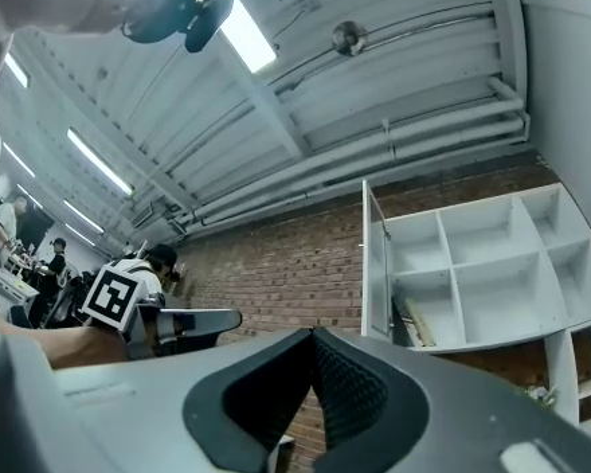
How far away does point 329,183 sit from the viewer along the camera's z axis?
170.8cm

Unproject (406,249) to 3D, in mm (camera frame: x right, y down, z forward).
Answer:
(654, 78, 1093)

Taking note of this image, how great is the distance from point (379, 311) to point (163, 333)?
622 mm

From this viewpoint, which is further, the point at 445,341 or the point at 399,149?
the point at 399,149

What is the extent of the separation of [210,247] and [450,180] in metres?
2.738

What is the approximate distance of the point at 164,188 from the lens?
2.538 m

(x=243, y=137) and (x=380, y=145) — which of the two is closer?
(x=380, y=145)

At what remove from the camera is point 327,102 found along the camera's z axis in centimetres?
146.0

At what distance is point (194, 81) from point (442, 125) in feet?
6.632

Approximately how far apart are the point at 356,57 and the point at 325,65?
235 mm

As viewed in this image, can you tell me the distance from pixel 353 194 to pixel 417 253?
0.853 m

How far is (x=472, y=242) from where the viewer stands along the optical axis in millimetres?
879

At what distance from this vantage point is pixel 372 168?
1483 millimetres

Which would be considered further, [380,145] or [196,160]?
[196,160]

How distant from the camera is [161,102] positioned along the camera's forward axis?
5.469ft

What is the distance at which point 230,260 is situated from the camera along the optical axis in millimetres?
2198

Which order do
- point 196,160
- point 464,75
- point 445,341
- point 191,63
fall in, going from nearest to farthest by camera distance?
point 445,341 → point 464,75 → point 191,63 → point 196,160

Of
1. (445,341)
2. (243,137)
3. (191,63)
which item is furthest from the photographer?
(243,137)

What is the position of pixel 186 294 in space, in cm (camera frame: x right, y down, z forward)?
(-135.0, 71.3, 232.3)

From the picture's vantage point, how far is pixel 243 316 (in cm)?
161.3

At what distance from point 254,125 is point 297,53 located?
765 millimetres

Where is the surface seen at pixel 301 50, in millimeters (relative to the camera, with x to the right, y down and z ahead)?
(12, -1343, 1156)

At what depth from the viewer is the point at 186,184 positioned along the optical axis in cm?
265.9
